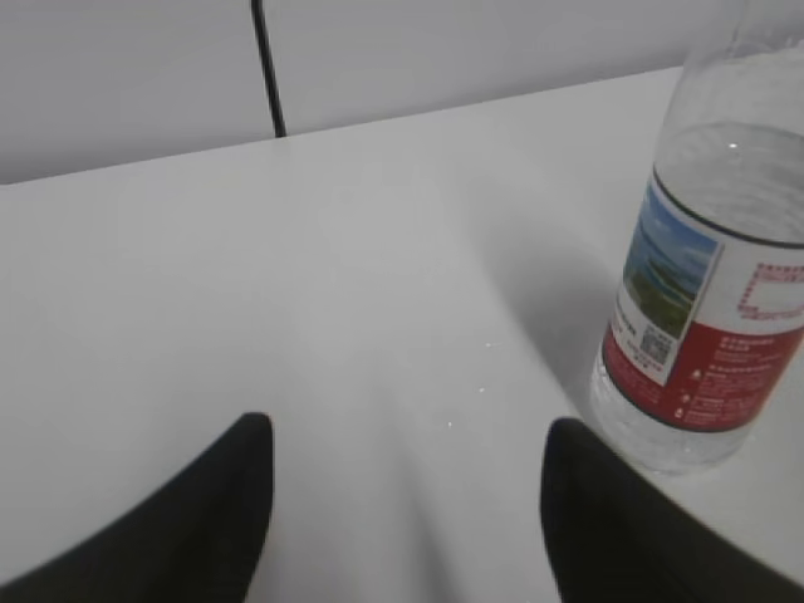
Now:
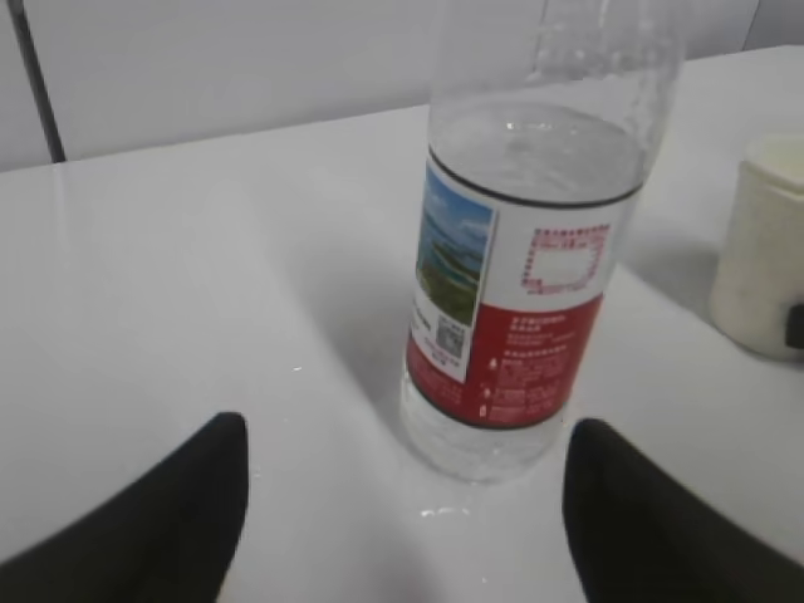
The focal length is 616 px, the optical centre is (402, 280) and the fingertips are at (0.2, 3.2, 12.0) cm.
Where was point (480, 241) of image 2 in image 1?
[700, 268]
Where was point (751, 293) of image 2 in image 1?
out of view
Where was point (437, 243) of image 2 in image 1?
[655, 262]
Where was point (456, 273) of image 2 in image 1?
[671, 291]
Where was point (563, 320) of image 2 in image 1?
[772, 343]
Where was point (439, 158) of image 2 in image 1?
[665, 186]
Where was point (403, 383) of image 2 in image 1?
[597, 374]
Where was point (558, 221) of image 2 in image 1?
[783, 259]
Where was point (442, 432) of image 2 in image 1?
[634, 424]
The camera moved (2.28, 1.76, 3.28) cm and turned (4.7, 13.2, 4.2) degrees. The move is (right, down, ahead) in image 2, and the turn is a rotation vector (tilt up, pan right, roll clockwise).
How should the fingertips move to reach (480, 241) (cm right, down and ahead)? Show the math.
Match in image 1: (700, 268)
Lens distortion: small
Without the rotation = (700, 268) rotated by (-4.7, -13.2, -4.2) degrees = (540, 303)
Disparity in y = 303 − 241 = 62 px
Pixels from centre = 303 − 280 = 23 px
Depth = (focal length × move down − pixels from centre × move ahead) ÷ disparity = (616 × 1.76 − 23 × 3.28) ÷ 62 = (1084.16 − 75.44) ÷ 62 = 1008.72 ÷ 62 = 16.3 cm
Right of the camera = (x − centre x) × depth ÷ focal length = (480 − 402) × 16.3 ÷ 616 = 2.1 cm
Down from the camera = (y − centre y) × depth ÷ focal length = (241 − 280) × 16.3 ÷ 616 = -1.0 cm
From the fingertips = (right, down, depth) − fingertips = (2.1, -1.0, 16.3) − (0.2, 3.2, 12.0) = (1.9, -4.2, 4.3) cm
Between the fingers? no
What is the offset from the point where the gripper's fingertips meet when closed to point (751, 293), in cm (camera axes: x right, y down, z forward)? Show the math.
Match in image 1: out of view, so can't triangulate
Estimated depth ≈ 27.8 cm
Right of the camera ≈ 15.6 cm
Down from the camera ≈ 0.6 cm
From the fingertips = (right, down, depth) − fingertips = (15.6, 0.6, 27.8) − (0.2, 3.2, 12.0) = (15.4, -2.6, 15.8) cm
Between the fingers? no
